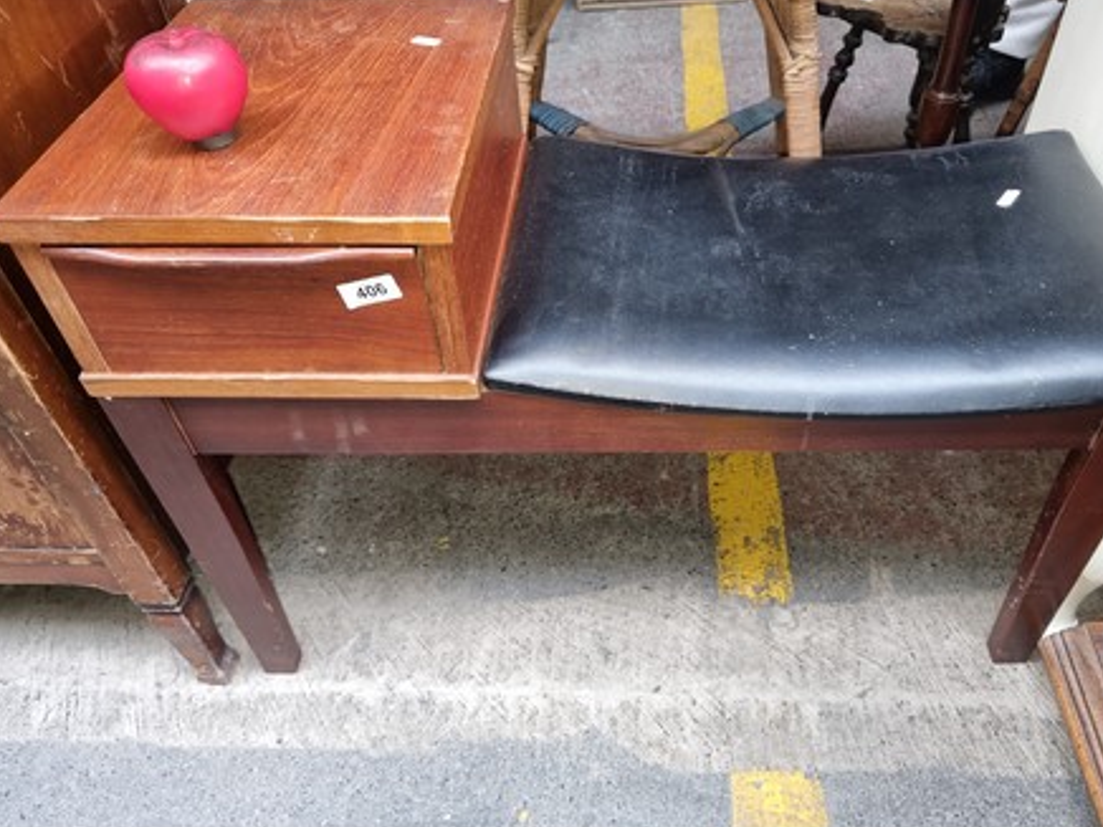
proximity winner the black leather seat cushion at (836, 284) vs the red ceramic apple ornament at (188, 84) - The red ceramic apple ornament
estimated depth of the telephone table at (588, 289) - 1052 millimeters
width of the red ceramic apple ornament at (188, 84) in scene - 90 millimeters
